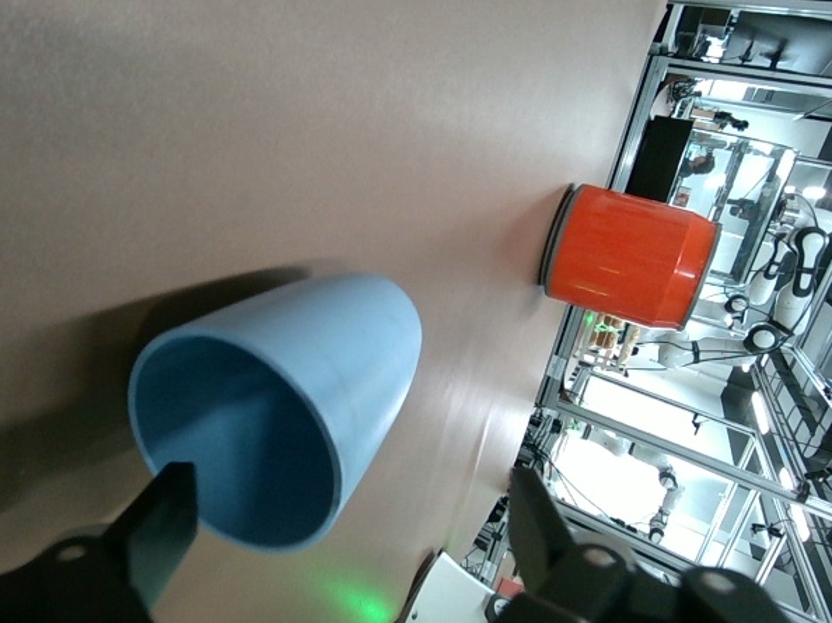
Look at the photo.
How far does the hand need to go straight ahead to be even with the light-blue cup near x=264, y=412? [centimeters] 4.6 cm.
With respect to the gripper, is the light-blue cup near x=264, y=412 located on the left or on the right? Left.
